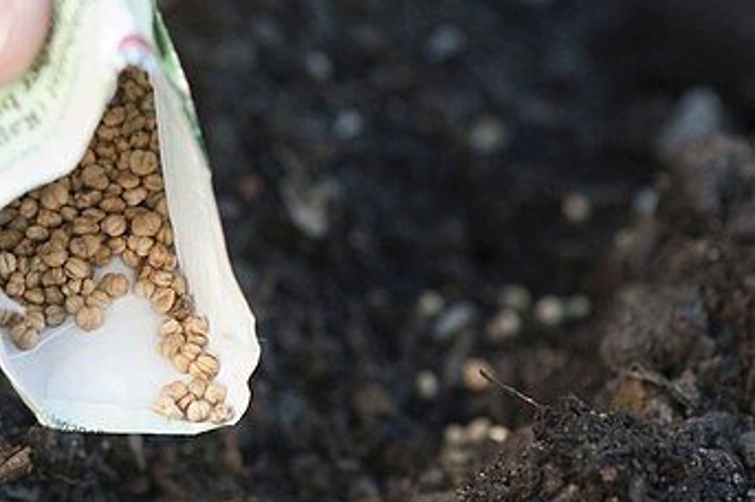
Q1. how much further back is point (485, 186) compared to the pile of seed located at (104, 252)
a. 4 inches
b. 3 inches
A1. a

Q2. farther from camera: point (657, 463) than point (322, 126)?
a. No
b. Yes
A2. a

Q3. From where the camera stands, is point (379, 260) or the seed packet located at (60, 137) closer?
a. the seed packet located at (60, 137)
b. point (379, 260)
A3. a

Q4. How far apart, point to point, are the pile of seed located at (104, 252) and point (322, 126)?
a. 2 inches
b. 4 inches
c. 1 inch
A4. b

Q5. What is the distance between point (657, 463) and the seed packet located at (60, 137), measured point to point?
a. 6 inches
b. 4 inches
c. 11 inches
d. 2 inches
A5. b

